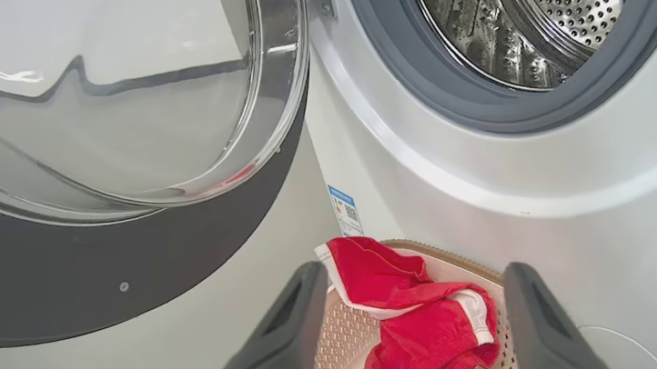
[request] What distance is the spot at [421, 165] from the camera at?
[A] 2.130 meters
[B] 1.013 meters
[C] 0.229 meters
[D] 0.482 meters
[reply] D
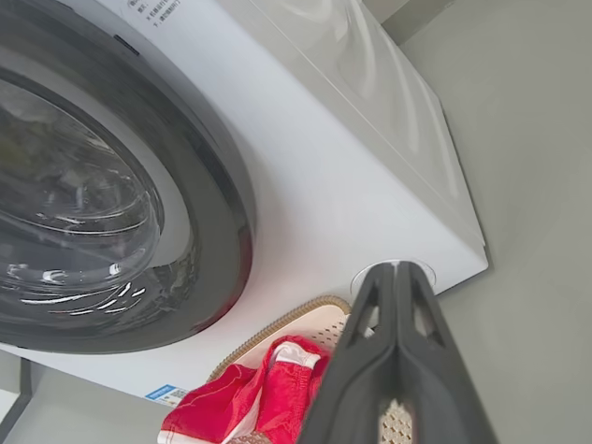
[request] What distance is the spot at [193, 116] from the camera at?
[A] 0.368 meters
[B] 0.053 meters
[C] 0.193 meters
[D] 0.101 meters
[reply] A
